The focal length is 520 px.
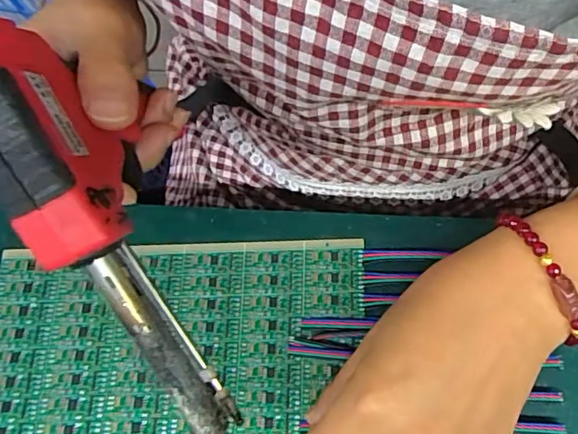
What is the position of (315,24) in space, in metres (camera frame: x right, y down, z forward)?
(0.012, -0.072, 0.199)

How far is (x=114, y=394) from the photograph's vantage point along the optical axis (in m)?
0.282

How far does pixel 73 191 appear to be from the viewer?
19.8 cm

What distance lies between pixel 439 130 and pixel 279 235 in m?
0.108

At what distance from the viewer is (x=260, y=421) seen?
0.867 ft

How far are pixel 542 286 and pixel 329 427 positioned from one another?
0.101m

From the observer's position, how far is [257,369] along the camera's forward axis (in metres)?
0.273

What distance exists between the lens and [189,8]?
222 millimetres

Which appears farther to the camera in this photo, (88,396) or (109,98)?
(88,396)

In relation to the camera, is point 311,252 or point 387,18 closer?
point 387,18

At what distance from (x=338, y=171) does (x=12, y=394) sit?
0.220m

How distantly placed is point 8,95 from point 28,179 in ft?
0.091

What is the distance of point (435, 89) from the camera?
0.203m

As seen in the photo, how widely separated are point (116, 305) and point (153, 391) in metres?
0.085

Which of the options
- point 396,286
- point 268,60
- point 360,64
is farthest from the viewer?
point 396,286

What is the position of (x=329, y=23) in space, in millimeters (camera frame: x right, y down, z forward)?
(17, -72, 196)

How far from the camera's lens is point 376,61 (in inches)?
7.87

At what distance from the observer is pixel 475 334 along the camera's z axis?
191 mm

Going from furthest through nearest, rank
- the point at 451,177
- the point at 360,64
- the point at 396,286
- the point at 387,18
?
the point at 451,177
the point at 396,286
the point at 360,64
the point at 387,18

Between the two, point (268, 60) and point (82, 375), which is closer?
point (268, 60)

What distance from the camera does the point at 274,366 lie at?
27.2cm

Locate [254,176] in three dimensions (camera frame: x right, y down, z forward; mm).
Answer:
(-23, -32, 432)
